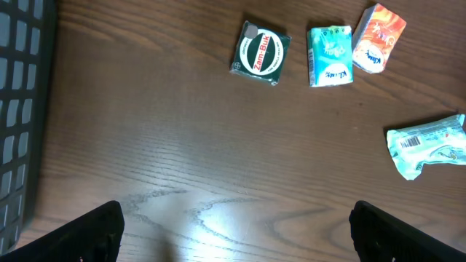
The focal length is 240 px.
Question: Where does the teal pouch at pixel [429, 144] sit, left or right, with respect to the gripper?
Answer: Right

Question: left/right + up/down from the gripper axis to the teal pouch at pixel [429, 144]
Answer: 28.6 centimetres to the right and 9.5 centimetres down

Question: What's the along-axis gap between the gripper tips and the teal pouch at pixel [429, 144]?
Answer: 22.9 centimetres

